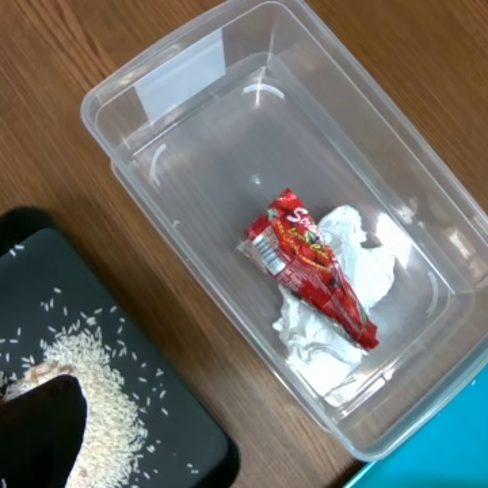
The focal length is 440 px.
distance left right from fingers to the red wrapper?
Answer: left: 7 millimetres
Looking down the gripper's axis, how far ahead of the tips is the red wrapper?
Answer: 230 millimetres
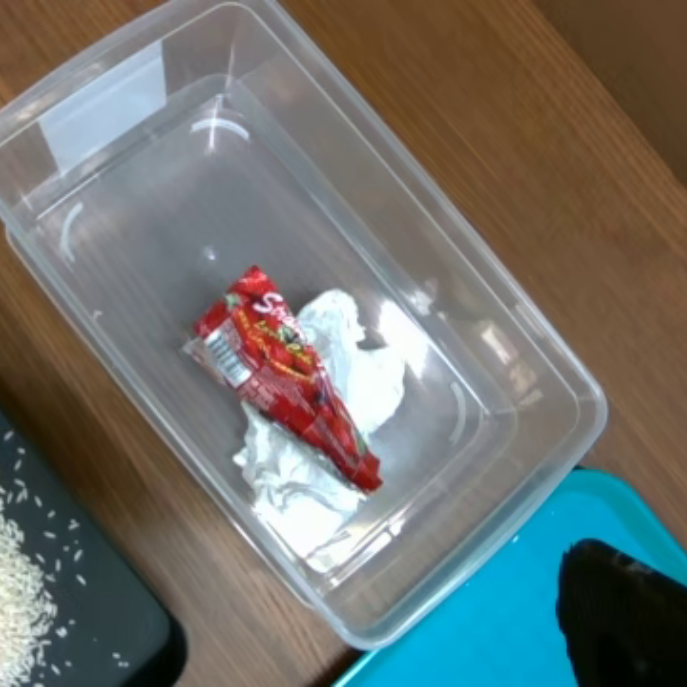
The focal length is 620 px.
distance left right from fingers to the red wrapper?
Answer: left: 5 millimetres
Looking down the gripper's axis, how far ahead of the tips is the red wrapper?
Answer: 230 millimetres
